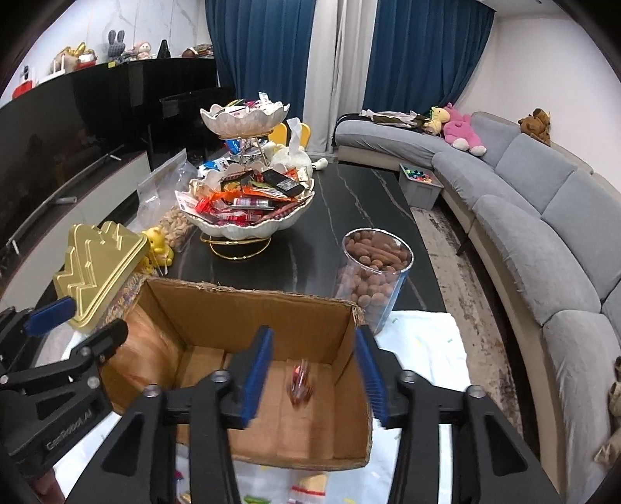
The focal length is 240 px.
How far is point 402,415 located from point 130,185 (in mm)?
1687

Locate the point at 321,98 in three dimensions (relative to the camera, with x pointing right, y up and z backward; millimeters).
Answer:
(73, 1636, -1911)

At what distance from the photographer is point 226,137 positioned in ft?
1.371

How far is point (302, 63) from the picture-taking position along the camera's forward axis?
65.31 inches

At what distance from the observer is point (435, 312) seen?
40.5cm

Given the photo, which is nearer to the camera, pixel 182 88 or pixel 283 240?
pixel 283 240

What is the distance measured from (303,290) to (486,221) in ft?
3.066

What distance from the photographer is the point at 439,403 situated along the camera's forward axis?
6.4cm

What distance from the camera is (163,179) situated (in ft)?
1.431

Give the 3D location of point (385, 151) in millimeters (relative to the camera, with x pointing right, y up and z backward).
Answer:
(522, 843, -1548)

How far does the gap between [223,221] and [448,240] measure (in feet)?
4.318

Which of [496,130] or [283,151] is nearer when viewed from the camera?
[283,151]

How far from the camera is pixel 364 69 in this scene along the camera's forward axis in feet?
5.685

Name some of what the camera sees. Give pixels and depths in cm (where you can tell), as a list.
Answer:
- red-and-gold wrapped candy (300, 381): 28.5 cm
- grey sofa (543, 202)
- box (248, 296): 22.1 cm

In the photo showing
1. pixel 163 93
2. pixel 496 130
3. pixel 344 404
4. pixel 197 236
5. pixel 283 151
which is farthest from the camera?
pixel 496 130

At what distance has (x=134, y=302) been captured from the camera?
0.640ft

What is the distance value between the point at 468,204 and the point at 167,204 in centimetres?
128.6

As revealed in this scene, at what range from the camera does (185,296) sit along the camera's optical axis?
22.7cm
